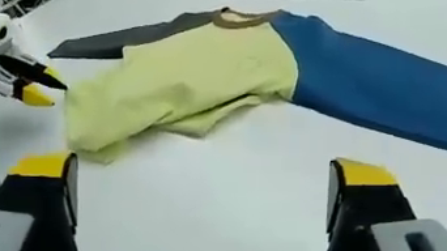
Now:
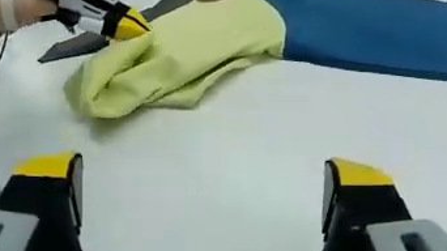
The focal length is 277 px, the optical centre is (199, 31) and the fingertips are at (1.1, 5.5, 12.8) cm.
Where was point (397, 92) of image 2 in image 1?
[396, 152]
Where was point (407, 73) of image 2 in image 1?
[405, 135]
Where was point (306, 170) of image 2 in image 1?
[302, 213]
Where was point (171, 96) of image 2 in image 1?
[181, 123]
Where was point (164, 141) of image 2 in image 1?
[170, 167]
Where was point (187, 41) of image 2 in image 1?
[201, 67]
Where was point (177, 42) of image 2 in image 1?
[190, 66]
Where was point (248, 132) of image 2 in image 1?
[253, 170]
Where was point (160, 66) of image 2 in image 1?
[172, 89]
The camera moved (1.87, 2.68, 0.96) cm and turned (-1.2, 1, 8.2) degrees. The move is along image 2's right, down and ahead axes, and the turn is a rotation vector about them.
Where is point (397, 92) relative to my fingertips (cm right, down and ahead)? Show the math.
Match in image 1: (396, 152)
Lens distortion: too large to triangulate
Estimated depth ≈ 16.5 cm
Right of the camera ≈ 14.9 cm
Down from the camera ≈ 4.5 cm
From the fingertips = (right, down, depth) − fingertips = (14.9, 4.5, 16.5) − (1.1, 5.5, 12.8) = (13.8, -1.0, 3.7) cm
If I closed now, would that point be between the fingertips? no
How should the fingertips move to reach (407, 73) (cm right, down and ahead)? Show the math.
Match in image 1: (405, 135)
Lens distortion: too large to triangulate
Estimated depth ≈ 17.4 cm
Right of the camera ≈ 16.7 cm
Down from the camera ≈ 3.4 cm
From the fingertips = (right, down, depth) − fingertips = (16.7, 3.4, 17.4) − (1.1, 5.5, 12.8) = (15.6, -2.1, 4.6) cm
If I closed now, would that point be between the fingertips? no
